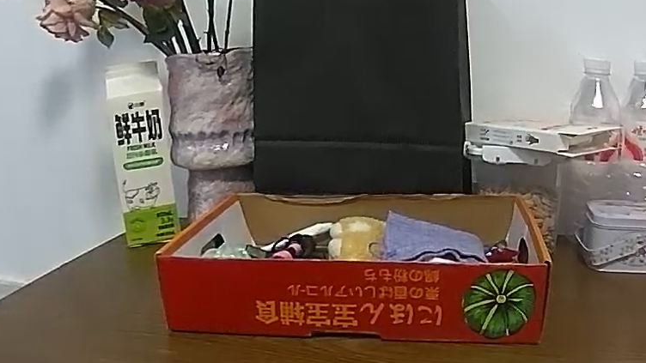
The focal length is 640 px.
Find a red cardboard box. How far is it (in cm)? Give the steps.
Pixel: (488, 303)
Edges: (157, 263), (550, 270)
Span in the image = √((550 − 157)² + (270 − 263)²) = 393 px
Real span ≈ 32.2 cm
Distance from the camera = focal length × real span / span in the image = 640 × 32.2 / 393 = 52.4 cm
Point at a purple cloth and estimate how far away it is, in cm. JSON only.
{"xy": [411, 241], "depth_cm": 58.5}
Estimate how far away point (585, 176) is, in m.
0.708
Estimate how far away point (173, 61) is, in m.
0.748
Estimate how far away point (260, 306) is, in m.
0.529
